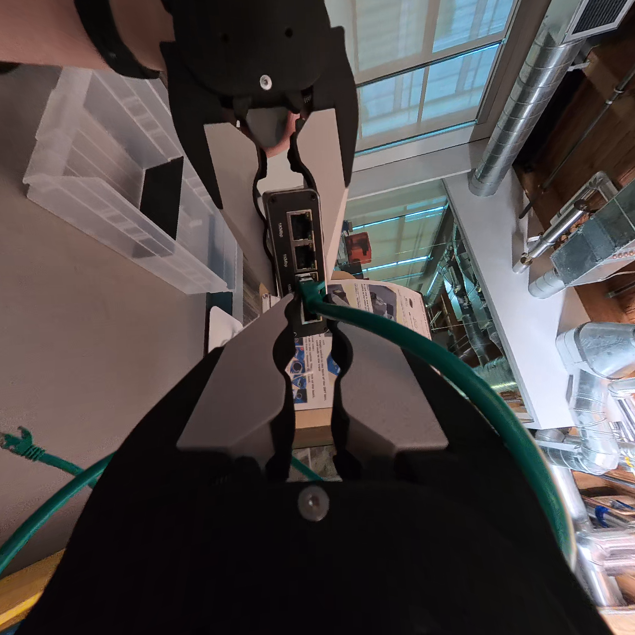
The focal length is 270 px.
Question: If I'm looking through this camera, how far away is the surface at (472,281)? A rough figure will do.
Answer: 363 cm.

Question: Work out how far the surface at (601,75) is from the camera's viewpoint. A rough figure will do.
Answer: 199 cm.

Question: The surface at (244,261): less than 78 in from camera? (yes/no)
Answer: Yes.

